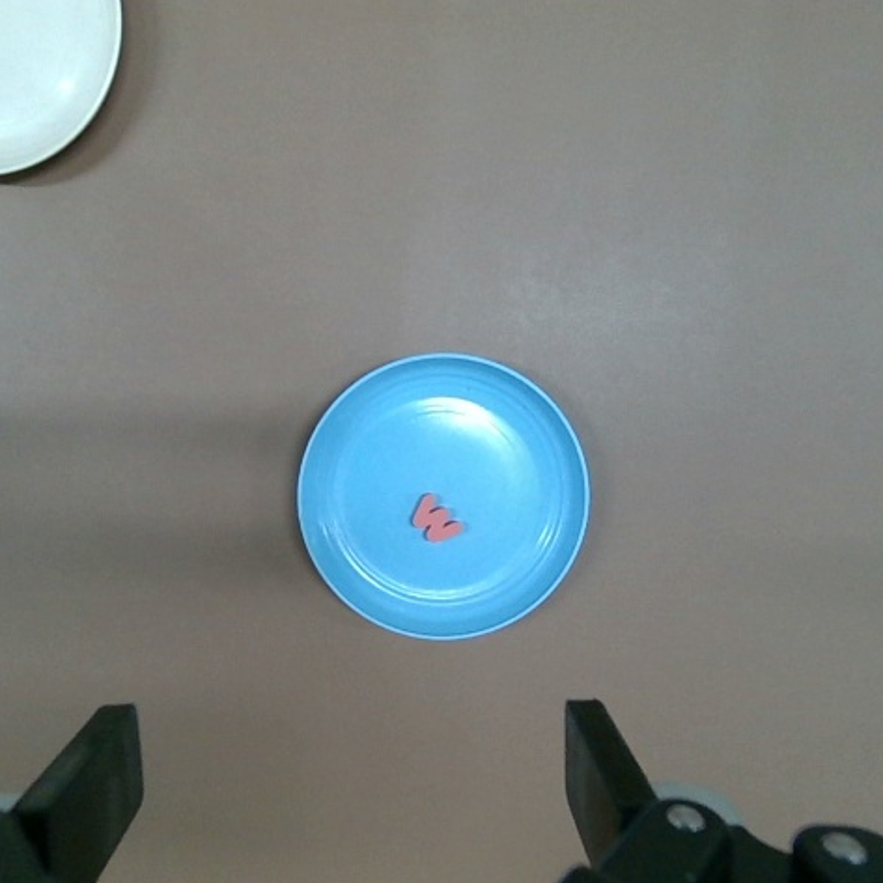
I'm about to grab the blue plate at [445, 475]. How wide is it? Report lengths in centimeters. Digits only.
19.7
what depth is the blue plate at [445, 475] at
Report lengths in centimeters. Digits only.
50.6
